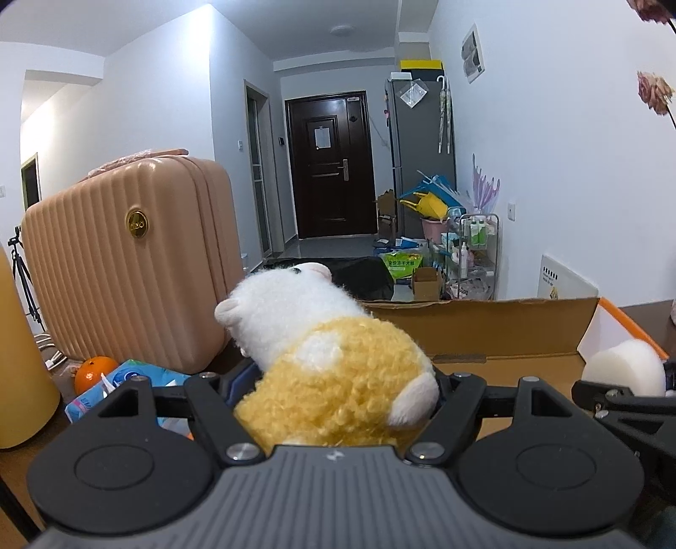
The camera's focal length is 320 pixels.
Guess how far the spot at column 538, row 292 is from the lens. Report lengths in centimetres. approx. 118.5cm
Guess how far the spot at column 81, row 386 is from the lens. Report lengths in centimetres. approx. 23.0cm
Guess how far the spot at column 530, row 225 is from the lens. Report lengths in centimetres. approx. 126.5cm
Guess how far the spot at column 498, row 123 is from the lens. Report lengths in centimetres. approx. 144.4cm
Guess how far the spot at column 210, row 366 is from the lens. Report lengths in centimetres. approx. 33.4cm
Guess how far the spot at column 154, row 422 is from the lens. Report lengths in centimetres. approx. 6.6cm
